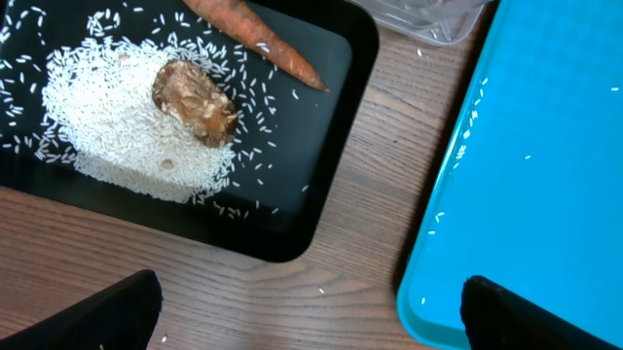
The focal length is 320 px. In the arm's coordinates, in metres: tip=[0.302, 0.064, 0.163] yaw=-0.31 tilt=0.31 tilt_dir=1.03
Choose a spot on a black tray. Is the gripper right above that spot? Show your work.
Black tray: at (321, 117)
Going straight down, the gripper lands at: (295, 185)
Error right in the picture ≈ 0.020 m
Error up in the picture ≈ 0.056 m
Picture right, in the arm's axes = (cos(yaw), sin(yaw)) = (cos(-0.31), sin(-0.31)) = (0.952, -0.305)
Picture up, in the arm's axes = (-sin(yaw), cos(yaw)) = (0.305, 0.952)
Move = error right · picture right + error up · picture up = 0.020 · (0.952, -0.305) + 0.056 · (0.305, 0.952) = (0.036, 0.047) m
New position = tip + move = (0.302, 0.064) + (0.036, 0.047) = (0.338, 0.111) m
Distance to move = √(0.036² + 0.047²) = 0.059 m
Lined up (within 0.02 m)? 0.059 ≥ 0.02, so no
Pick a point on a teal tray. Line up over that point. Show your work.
Teal tray: at (526, 175)
Going straight down, the gripper lands at: (295, 185)
Error right in the picture ≈ 0.202 m
Error up in the picture ≈ 0.010 m
Picture right, in the arm's axes = (cos(yaw), sin(yaw)) = (cos(-0.31), sin(-0.31)) = (0.952, -0.305)
Picture up, in the arm's axes = (-sin(yaw), cos(yaw)) = (0.305, 0.952)
Move = error right · picture right + error up · picture up = 0.202 · (0.952, -0.305) + 0.010 · (0.305, 0.952) = (0.195, -0.052) m
New position = tip + move = (0.302, 0.064) + (0.195, -0.052) = (0.497, 0.012) m
Distance to move = √(0.195² + (-0.052)²) = 0.202 m
Lined up to begin with (within 0.02 m)? 0.202 ≥ 0.02, so no
